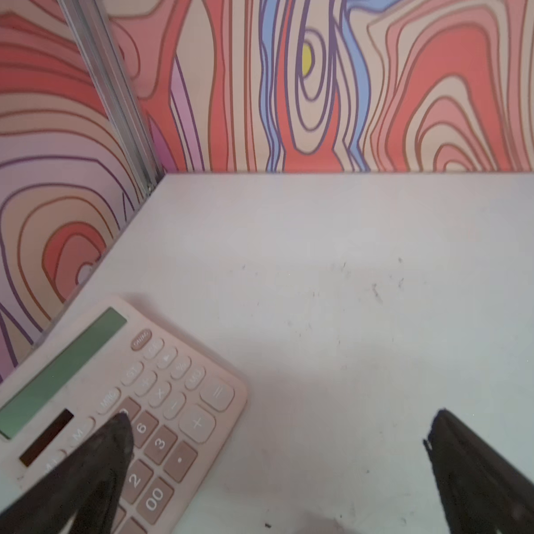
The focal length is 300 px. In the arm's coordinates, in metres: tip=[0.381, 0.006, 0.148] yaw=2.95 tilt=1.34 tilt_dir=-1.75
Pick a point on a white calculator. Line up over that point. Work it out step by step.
White calculator: pixel (117, 366)
Where the gripper would land: (287, 530)
Offset right in the image ≈ -0.125 m
Offset up in the image ≈ 0.088 m
Image right, in the arm's axes = (cos(yaw), sin(yaw)) = (cos(2.95), sin(2.95)) = (-0.982, 0.190)
Image up, in the arm's axes = (-sin(yaw), cos(yaw)) = (-0.190, -0.982)
Move = offset right × image right + offset up × image up = -0.125 × (-0.982, 0.190) + 0.088 × (-0.190, -0.982) = (0.106, -0.110) m
Target = tip + move = (0.381, 0.006) + (0.106, -0.110) = (0.487, -0.104) m
Distance to move = √(0.106² + (-0.110)²) = 0.153 m
Already lined up (within 0.02 m)? 0.153 ≥ 0.02, so no
